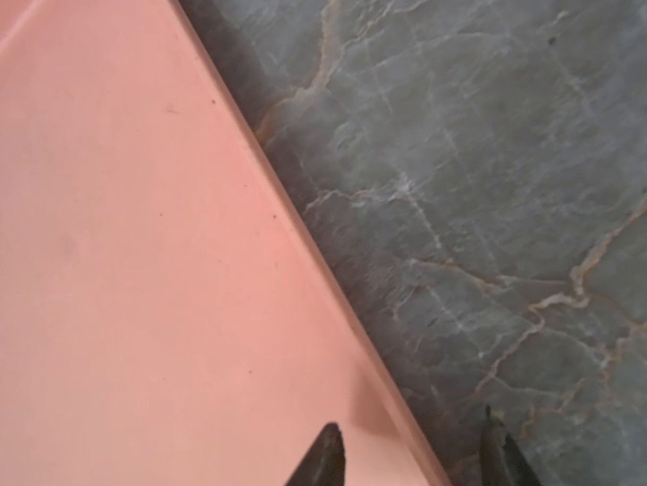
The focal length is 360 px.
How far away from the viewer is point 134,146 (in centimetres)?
14.3

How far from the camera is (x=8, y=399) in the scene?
0.175 meters

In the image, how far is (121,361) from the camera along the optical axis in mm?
147

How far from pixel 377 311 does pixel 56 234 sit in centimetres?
12.8

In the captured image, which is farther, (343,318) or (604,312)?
(343,318)

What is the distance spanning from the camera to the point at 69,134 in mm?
158

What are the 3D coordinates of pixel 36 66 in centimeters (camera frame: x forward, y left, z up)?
(16.6, 10.4, 6.3)

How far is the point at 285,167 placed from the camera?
11.8 centimetres

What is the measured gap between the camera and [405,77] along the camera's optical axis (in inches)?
3.92

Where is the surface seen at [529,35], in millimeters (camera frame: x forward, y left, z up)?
(84, -53, 51)

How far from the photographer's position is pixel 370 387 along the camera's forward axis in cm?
10.3

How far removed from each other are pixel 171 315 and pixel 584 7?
5.89 inches

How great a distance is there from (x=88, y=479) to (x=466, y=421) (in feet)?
0.458

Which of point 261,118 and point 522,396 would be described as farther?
point 261,118

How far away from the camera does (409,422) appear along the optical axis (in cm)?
9.8

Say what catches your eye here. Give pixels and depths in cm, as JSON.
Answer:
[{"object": "tray", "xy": [78, 264], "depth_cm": 15.6}]

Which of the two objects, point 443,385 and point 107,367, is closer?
point 443,385

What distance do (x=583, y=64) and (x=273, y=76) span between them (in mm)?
90
